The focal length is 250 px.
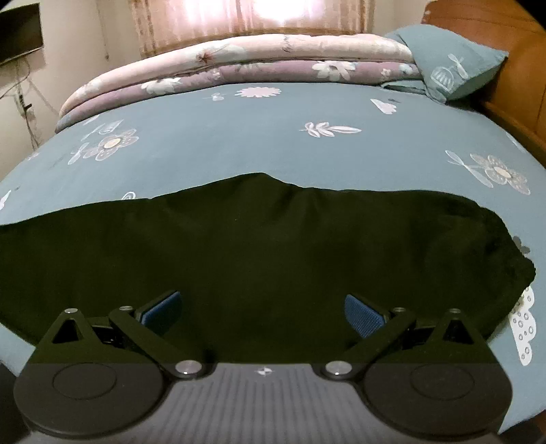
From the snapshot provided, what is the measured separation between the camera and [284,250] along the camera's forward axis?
0.25m

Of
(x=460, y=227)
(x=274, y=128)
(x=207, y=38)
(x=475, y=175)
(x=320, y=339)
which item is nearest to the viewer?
(x=320, y=339)

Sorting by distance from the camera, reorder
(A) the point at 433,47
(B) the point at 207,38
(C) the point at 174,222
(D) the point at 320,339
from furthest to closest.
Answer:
(B) the point at 207,38, (A) the point at 433,47, (C) the point at 174,222, (D) the point at 320,339

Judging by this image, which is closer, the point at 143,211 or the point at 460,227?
the point at 460,227

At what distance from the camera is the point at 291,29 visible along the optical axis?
1.76 metres

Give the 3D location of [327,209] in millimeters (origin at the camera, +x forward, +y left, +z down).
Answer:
(287, -71, -30)

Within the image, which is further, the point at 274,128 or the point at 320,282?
the point at 274,128

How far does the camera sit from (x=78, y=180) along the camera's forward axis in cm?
44.5

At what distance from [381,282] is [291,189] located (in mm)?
164

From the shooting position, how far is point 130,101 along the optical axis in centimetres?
93.8

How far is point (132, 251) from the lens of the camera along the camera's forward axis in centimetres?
27.0

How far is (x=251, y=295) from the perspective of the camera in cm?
22.1

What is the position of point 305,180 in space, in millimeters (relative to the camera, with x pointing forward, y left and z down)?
(353, -57, -79)

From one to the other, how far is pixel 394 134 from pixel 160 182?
1.543ft

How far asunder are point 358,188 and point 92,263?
361 millimetres

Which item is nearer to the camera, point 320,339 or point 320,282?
point 320,339

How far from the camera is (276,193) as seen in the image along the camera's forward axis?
0.32m

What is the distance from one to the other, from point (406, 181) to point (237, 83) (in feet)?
2.71

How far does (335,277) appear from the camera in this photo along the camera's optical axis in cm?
22.5

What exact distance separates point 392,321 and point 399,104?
2.573ft

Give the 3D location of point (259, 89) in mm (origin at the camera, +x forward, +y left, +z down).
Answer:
(770, 20, -497)

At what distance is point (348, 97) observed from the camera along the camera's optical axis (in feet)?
2.17

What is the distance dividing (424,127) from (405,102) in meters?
0.23
